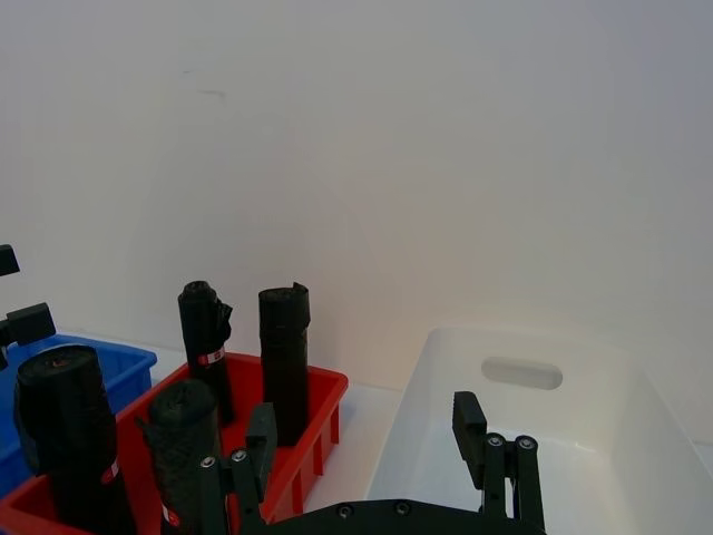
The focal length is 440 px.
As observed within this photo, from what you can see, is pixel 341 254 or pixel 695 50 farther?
pixel 341 254

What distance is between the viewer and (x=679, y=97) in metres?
0.362

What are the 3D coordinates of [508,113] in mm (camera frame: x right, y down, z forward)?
(144, -144, 406)

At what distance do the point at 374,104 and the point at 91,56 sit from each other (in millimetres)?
357

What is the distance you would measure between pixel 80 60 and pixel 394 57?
1.276 ft

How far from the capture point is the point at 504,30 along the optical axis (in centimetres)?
38.7

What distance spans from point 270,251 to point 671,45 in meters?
0.433

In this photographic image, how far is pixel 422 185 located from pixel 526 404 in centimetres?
25.0

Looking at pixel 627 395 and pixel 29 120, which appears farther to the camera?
pixel 29 120

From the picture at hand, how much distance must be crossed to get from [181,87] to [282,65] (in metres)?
0.131

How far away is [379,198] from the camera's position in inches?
18.58

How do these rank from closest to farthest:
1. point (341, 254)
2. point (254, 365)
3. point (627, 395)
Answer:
point (627, 395) → point (254, 365) → point (341, 254)

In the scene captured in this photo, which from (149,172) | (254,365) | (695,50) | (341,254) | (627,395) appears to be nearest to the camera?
(695,50)

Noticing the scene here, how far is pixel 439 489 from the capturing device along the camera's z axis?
394mm

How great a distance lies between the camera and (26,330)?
227 mm

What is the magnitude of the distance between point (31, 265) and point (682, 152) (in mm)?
833

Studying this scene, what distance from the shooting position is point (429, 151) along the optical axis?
44.0cm

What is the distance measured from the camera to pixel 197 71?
48.9 cm

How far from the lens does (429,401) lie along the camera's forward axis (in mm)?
454

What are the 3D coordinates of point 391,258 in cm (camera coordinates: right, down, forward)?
(4.2, -1.1, 49.0)

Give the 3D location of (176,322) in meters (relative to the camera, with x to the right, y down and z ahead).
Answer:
(-0.250, 0.077, 0.615)

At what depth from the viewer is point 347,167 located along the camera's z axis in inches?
18.59

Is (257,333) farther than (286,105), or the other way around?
(257,333)
